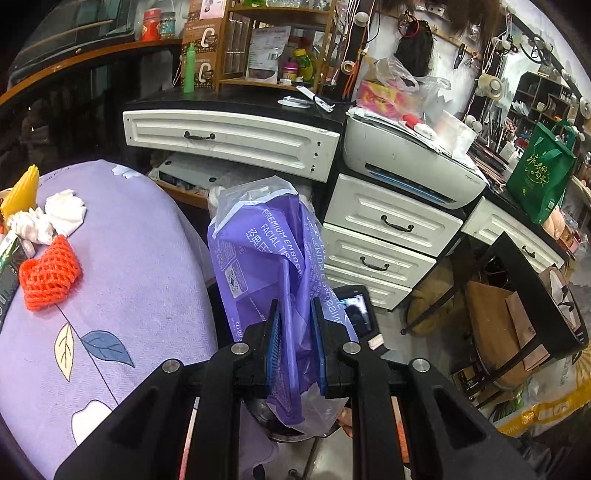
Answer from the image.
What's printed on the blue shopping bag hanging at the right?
The bag hanging at the right is green, not blue, and it has a gold-coloured print on it.
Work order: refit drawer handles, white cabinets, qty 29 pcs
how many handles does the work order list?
29 pcs
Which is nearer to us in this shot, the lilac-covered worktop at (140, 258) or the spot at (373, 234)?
The lilac-covered worktop at (140, 258)
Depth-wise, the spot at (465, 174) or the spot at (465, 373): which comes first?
The spot at (465, 174)
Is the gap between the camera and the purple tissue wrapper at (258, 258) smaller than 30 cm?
Yes
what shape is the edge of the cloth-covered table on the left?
Rounded, curved
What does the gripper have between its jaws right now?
A purple plastic packet
